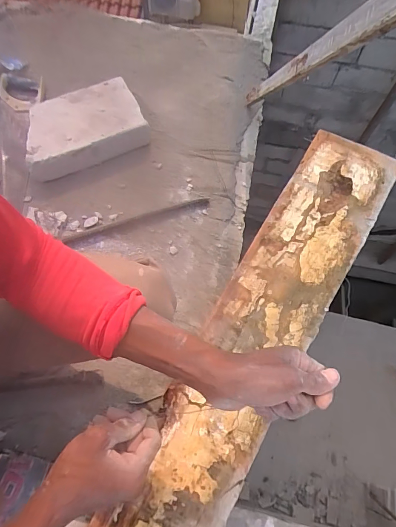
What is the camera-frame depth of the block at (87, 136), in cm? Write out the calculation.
Edges: (26, 162), (147, 122)
Physical size across the view: about 34.0 cm
Apparent size = sqrt((147 - 26)^2 + (162 - 122)^2) = 127 px
Focal length: about 340 px
Depth = focal length * physical size / apparent size = 340 * 34.0 / 127 = 91.0 cm
